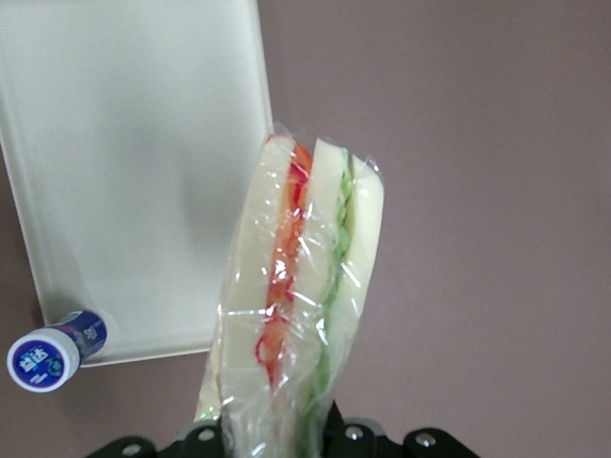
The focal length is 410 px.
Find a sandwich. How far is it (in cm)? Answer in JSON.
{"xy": [299, 289], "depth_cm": 12.9}
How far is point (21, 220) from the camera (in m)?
0.42
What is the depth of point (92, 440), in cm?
46.7
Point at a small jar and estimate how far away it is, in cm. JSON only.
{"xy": [46, 358], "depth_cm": 36.1}
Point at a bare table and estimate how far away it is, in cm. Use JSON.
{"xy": [500, 214], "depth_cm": 44.9}
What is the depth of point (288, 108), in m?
0.42
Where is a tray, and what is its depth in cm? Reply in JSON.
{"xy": [127, 160], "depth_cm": 41.7}
